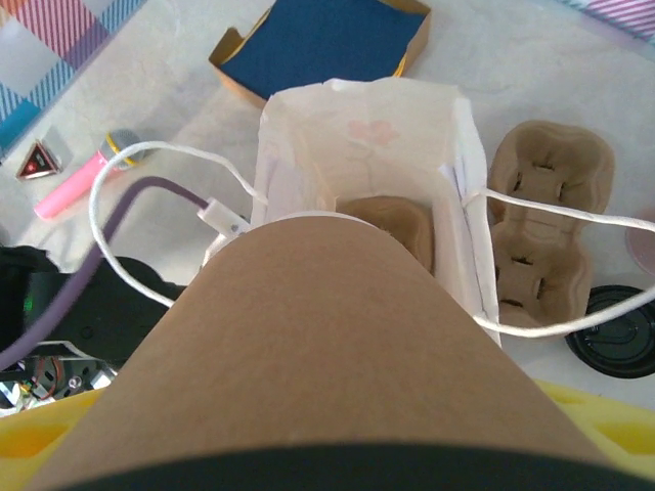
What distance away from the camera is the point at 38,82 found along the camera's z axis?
25.31 inches

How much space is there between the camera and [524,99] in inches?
19.75

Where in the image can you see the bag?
(358,133)

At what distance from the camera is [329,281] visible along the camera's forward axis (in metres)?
0.069

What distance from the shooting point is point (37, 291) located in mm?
205

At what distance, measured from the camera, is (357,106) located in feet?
0.887

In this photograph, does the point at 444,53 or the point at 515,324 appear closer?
the point at 515,324

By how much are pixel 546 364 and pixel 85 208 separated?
619 mm

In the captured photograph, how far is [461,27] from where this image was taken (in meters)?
0.537

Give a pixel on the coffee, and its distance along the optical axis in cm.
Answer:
(328, 348), 5.4 cm

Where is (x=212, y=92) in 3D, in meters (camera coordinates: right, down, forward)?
(-0.158, -0.221, 0.574)

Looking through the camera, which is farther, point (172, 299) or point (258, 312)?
point (172, 299)

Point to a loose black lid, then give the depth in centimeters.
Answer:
(614,332), 40.4 centimeters

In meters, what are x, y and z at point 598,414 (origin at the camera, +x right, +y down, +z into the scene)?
(0.048, 0.030, 0.070)

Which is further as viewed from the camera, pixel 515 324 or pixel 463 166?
pixel 515 324

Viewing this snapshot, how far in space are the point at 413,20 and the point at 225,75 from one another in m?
0.247

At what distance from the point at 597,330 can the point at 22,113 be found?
34.04 inches

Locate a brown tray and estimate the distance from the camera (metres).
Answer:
(394,220), 0.448 metres

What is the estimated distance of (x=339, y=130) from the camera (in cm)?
30.3

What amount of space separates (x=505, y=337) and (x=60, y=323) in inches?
16.42

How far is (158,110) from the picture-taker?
58.1 cm
